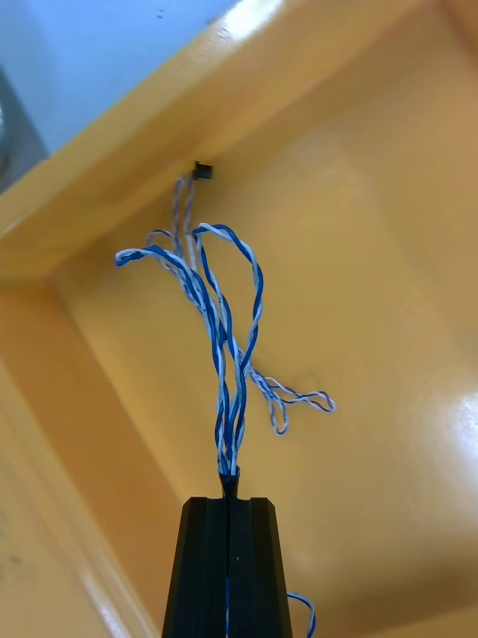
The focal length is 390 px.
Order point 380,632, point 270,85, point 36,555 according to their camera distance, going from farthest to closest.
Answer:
point 36,555 > point 380,632 > point 270,85

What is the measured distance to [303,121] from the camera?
8.20 inches

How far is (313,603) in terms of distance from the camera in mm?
249

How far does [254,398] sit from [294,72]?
17.5 cm

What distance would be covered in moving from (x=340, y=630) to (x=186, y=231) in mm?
267

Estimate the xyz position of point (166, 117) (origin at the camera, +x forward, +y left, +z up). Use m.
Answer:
(0.168, 0.027, 0.087)

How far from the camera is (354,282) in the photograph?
8.41 inches

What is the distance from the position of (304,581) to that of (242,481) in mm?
76

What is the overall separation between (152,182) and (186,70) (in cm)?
7.1

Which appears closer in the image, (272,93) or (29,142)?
(272,93)

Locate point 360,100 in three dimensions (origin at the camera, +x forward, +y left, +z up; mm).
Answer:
(201, -67, 113)

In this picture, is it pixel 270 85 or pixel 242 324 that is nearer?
pixel 270 85

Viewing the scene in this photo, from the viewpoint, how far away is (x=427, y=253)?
20.4 cm

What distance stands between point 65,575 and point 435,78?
0.395 metres

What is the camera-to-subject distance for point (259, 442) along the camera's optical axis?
0.239m

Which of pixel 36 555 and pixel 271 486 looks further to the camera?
pixel 36 555

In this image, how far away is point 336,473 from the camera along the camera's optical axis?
9.09 inches

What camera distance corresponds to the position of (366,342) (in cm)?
21.7

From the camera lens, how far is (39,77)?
0.241 meters

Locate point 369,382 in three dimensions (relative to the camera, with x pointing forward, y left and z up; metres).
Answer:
(0.219, -0.078, -0.036)

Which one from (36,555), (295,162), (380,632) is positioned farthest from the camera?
(36,555)

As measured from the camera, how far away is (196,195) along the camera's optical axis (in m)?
0.226

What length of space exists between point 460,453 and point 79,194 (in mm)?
242
